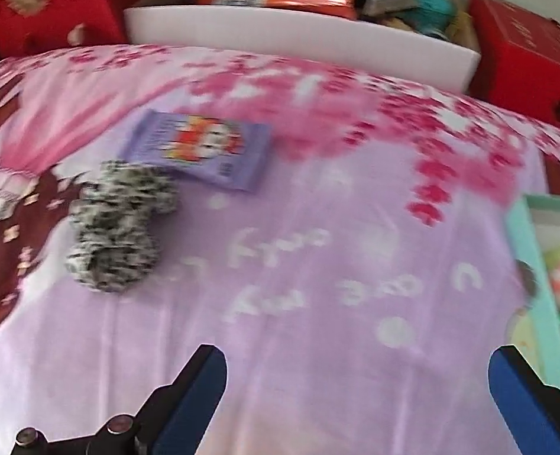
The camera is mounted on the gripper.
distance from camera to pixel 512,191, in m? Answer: Roughly 0.240 meters.
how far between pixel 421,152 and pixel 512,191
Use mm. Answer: It comes to 80 millimeters.
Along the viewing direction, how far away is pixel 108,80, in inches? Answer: Looks like 12.6 inches.
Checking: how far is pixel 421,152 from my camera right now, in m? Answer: 0.259 meters, roughly.
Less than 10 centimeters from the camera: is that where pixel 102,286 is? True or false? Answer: false
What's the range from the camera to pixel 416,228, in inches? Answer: I'd say 8.6 inches.
